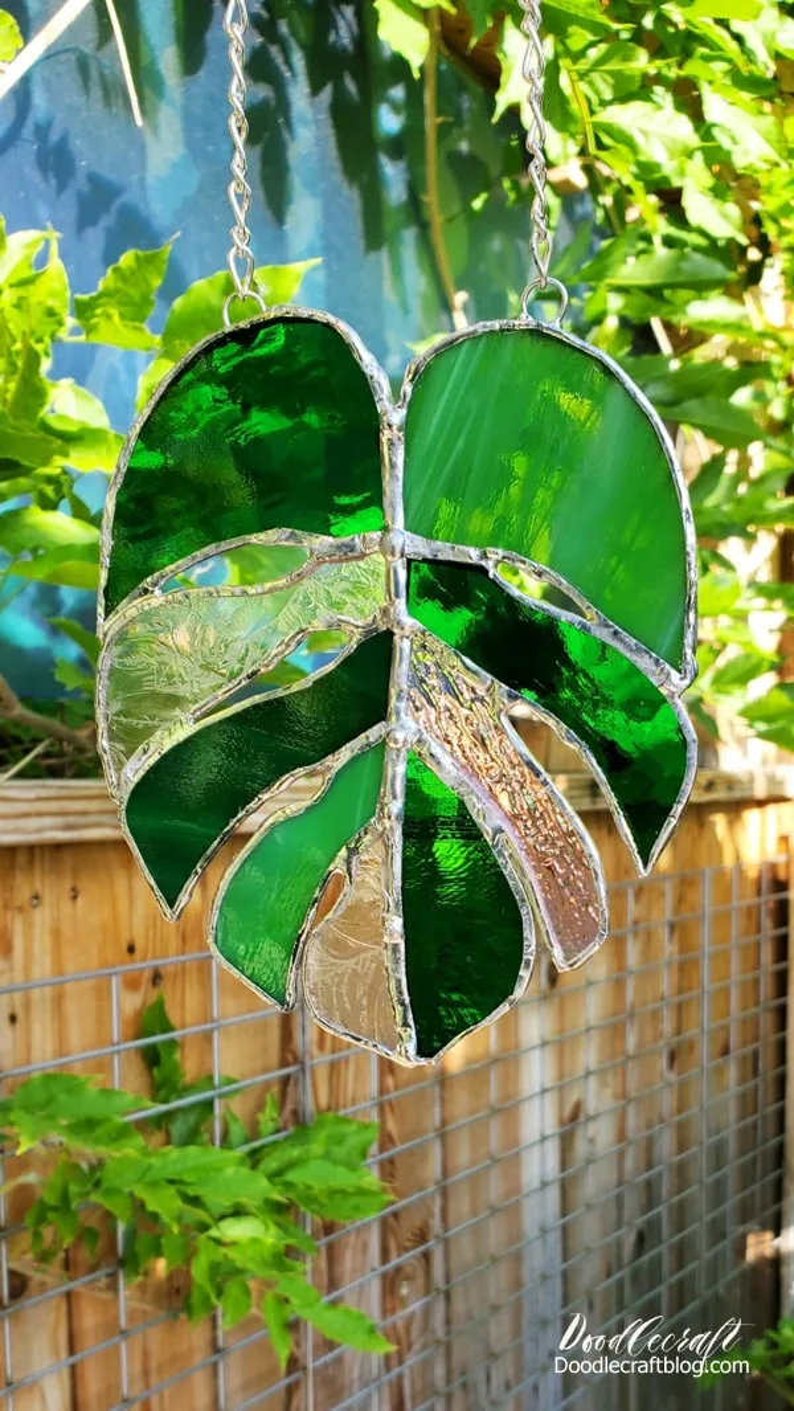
Q1. Please work out how wide the monstera leaf stained glass near (392,659) is. (Unit: meters)
A1. 0.168 m.

Q2. Give your best guess for how wide the green leaf near (125,301) is. (Unit: meters)
A2. 0.031 m.

Q3. Does the green leaf near (125,301) or the monstera leaf stained glass near (392,659) sit farther from the camera?
A3. The green leaf.

